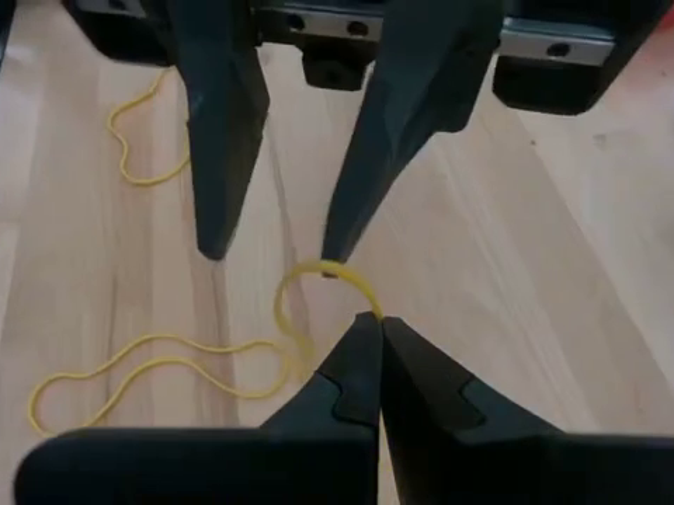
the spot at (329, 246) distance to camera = 11 cm
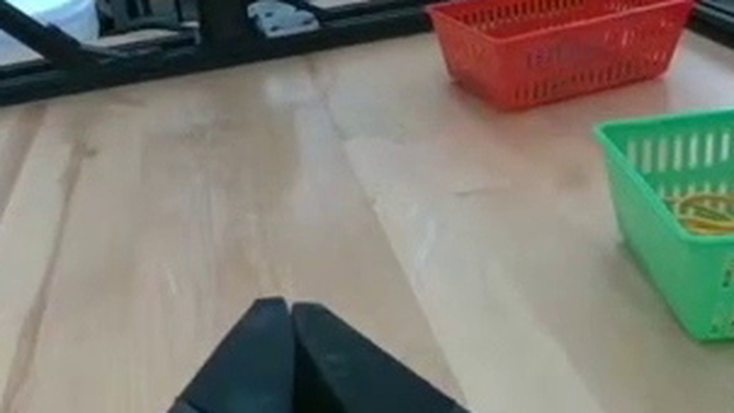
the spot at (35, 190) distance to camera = 53 cm
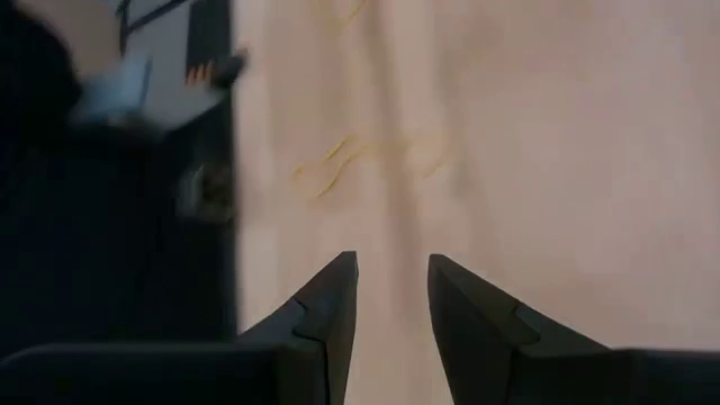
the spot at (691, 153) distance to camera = 22 cm
